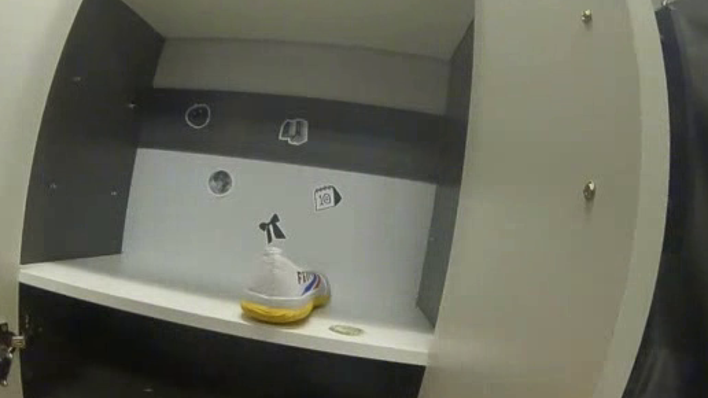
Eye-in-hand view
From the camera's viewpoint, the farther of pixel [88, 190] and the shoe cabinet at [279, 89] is the shoe cabinet at [279, 89].
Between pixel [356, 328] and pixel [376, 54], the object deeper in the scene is pixel [376, 54].
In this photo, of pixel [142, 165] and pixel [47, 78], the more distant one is pixel [142, 165].
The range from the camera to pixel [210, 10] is 56 centimetres.
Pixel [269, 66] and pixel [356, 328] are 48 centimetres apart.
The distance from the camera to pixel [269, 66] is 67 centimetres.
